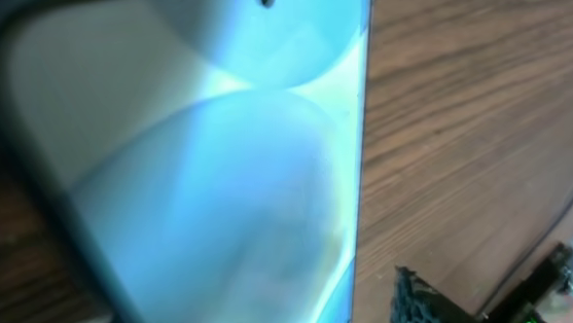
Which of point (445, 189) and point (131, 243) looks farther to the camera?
point (445, 189)

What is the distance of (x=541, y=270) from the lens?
42.9 cm

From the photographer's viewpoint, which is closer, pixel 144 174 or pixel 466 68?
pixel 144 174

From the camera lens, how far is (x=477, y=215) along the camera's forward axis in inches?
8.06

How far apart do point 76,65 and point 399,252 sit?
154mm

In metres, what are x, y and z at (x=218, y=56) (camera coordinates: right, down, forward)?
(-0.014, -0.021, 0.069)

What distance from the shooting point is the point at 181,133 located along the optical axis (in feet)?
0.238

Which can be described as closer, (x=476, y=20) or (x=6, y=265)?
(x=6, y=265)

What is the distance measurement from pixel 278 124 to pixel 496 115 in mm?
126

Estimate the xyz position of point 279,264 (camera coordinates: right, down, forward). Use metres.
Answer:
(-0.002, 0.034, 0.111)

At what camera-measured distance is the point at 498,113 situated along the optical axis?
15.6 cm

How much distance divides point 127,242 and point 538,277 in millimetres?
527

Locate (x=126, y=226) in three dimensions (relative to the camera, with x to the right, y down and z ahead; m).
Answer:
(-0.036, 0.015, 0.075)

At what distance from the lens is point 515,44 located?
13.7 centimetres

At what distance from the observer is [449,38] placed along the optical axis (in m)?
0.110

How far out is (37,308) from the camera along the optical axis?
0.075 meters

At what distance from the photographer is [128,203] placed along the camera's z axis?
73 mm

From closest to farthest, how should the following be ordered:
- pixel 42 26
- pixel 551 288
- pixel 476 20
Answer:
pixel 42 26, pixel 476 20, pixel 551 288

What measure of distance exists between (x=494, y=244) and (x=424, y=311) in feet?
0.757

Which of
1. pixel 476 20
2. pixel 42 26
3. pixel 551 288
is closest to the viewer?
pixel 42 26

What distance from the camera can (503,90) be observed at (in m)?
0.148

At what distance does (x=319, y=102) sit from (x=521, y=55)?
0.113m
